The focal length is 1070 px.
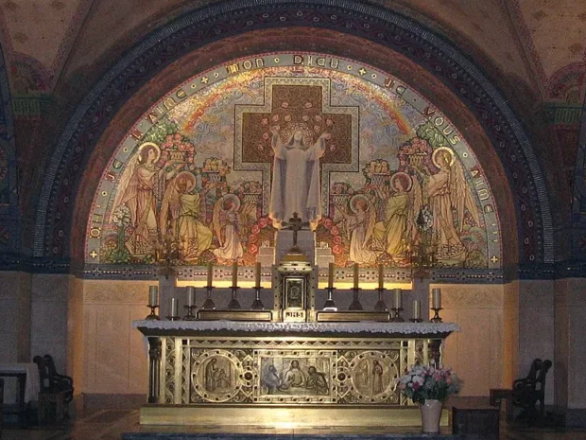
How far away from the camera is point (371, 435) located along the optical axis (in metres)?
11.0

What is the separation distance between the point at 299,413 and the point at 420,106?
7.75 meters

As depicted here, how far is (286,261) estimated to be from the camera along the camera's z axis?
12996 millimetres

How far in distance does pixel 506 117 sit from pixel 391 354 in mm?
5994

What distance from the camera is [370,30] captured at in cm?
1750

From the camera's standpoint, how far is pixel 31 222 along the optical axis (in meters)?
17.0

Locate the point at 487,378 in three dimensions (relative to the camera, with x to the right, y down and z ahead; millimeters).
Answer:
(3337, 2729, 18242)

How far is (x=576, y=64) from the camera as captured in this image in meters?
15.9

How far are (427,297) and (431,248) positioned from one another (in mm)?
850

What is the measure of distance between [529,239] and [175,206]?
6032mm

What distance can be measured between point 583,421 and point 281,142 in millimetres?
6596

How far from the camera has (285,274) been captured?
13.0 metres

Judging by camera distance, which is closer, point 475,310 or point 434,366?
point 434,366

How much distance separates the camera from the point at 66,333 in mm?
17069

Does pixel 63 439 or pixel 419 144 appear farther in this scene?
pixel 419 144

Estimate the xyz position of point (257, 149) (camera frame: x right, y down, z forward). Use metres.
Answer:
(-0.62, -1.24, 18.77)

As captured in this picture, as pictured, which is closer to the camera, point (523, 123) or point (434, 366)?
point (434, 366)

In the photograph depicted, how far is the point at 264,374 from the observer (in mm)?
12793

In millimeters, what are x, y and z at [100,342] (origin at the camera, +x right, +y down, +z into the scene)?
(-3252, 2065, 18290)

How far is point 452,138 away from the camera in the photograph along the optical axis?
18.5 meters

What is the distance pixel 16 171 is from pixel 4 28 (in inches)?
87.2
